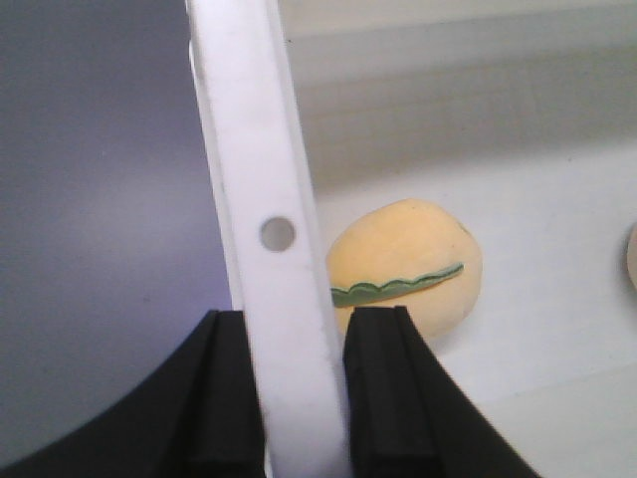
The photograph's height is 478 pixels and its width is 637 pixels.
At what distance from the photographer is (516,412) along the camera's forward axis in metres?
0.302

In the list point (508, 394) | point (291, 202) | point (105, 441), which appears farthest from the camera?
point (508, 394)

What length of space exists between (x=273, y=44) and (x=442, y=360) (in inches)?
10.41

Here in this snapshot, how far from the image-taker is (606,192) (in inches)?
13.83

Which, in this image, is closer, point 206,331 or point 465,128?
point 206,331

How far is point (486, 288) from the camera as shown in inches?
12.69

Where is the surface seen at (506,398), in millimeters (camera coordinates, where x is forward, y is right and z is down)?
(315, 127, 117)

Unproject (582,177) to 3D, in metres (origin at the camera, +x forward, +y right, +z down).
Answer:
(0.352, 0.197, -0.028)

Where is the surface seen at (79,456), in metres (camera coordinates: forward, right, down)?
(0.063, -0.029, 0.031)

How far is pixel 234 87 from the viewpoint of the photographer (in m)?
0.090

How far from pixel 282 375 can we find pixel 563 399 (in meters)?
0.293

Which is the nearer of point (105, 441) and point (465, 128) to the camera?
point (105, 441)

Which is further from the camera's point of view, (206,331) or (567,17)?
(567,17)

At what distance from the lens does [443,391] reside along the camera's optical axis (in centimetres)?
8.2

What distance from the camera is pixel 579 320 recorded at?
0.332 m

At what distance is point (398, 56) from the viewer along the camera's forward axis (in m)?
0.339

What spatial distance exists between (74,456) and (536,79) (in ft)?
1.237

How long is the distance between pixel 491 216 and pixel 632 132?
0.436ft

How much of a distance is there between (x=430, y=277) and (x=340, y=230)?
0.242 ft

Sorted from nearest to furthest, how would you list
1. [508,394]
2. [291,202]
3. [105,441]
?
[105,441], [291,202], [508,394]

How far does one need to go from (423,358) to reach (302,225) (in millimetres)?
33

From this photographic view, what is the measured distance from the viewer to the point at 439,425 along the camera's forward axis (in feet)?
0.244

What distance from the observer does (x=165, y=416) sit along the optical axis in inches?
2.86
